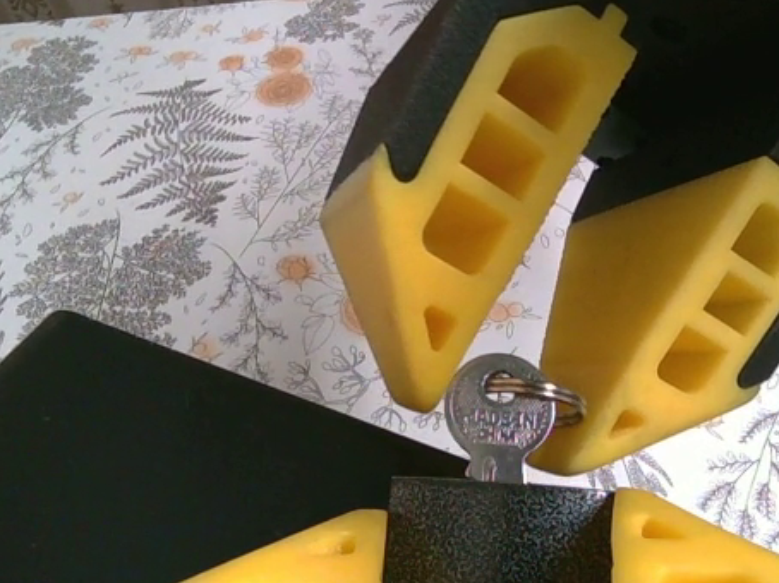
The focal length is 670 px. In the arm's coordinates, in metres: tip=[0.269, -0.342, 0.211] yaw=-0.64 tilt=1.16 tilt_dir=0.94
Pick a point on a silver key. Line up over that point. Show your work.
Silver key: pixel (498, 432)
Going straight down, the gripper lands at: (492, 537)
Error right in the picture ~ 0.001 m
Error up in the picture ~ 0.013 m
Picture right, in the arm's axes = (cos(yaw), sin(yaw)) = (cos(-0.64), sin(-0.64)) = (0.802, -0.597)
Picture up, in the arm's axes = (-sin(yaw), cos(yaw)) = (0.597, 0.802)
Move = error right * picture right + error up * picture up = 0.001 * (0.802, -0.597) + 0.013 * (0.597, 0.802) = (0.009, 0.010) m
New position = tip + move = (0.269, -0.342) + (0.009, 0.010) = (0.278, -0.332) m
Distance to move = sqrt(0.009**2 + 0.010**2) = 0.013 m
Lined up before the move (within 0.02 m)? 0.013 < 0.02, so yes
